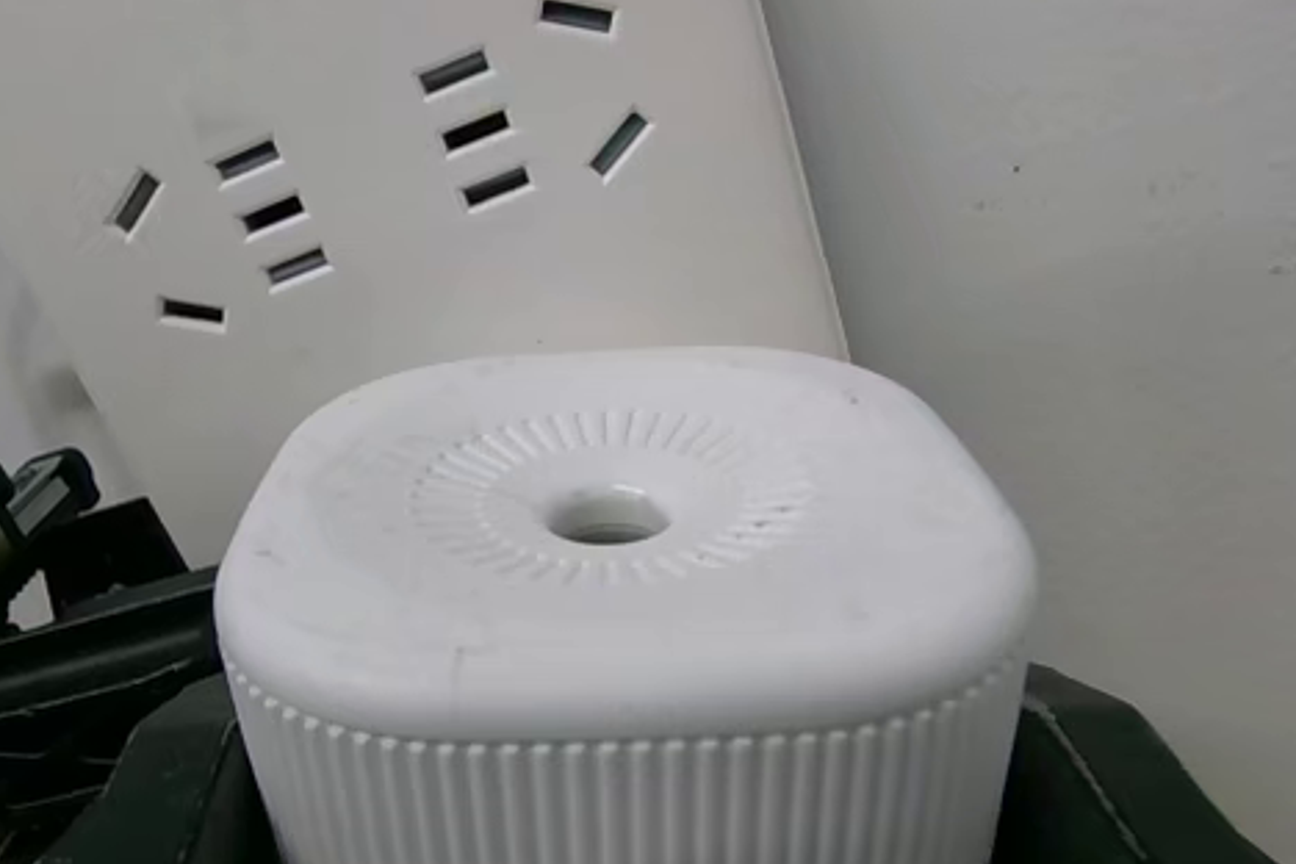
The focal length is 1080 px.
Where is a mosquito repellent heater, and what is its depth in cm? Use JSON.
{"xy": [627, 707], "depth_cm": 6.0}
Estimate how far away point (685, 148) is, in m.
0.11
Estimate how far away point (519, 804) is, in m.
0.06
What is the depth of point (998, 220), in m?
0.14
